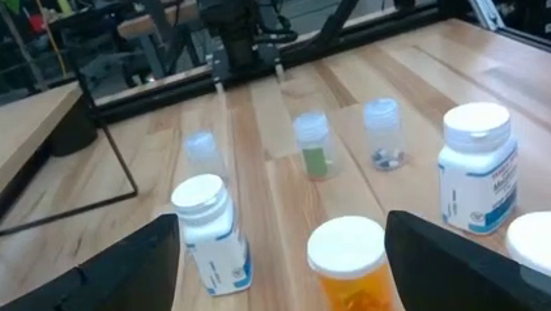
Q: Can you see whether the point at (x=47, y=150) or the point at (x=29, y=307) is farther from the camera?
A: The point at (x=47, y=150)
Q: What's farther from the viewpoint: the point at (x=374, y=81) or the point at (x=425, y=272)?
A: The point at (x=374, y=81)
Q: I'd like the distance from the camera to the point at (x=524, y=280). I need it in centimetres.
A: About 7.1 centimeters
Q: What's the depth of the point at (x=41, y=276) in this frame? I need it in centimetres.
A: About 39.9 centimeters
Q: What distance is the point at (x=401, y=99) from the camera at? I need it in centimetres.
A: About 52.1 centimeters
